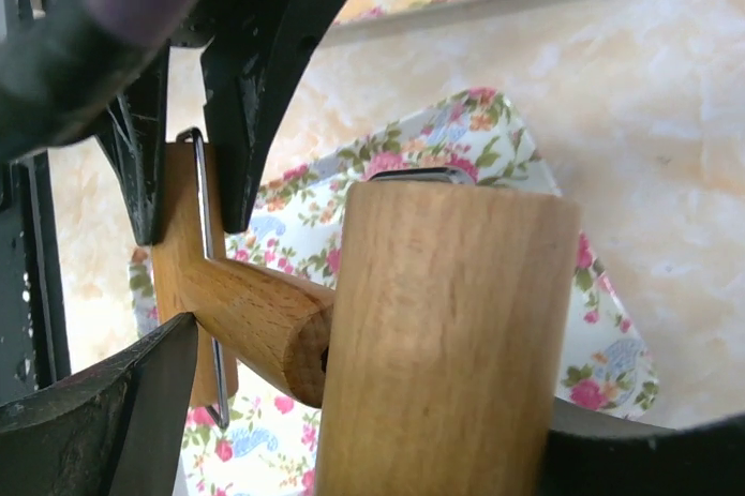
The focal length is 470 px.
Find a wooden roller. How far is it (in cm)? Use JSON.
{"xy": [460, 252], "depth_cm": 6.3}
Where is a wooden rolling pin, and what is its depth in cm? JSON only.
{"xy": [265, 310], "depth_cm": 11.2}
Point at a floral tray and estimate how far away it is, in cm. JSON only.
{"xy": [246, 471], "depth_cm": 30.2}
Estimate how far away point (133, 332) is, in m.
0.359
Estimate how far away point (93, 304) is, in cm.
38.3
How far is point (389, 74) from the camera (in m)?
0.344
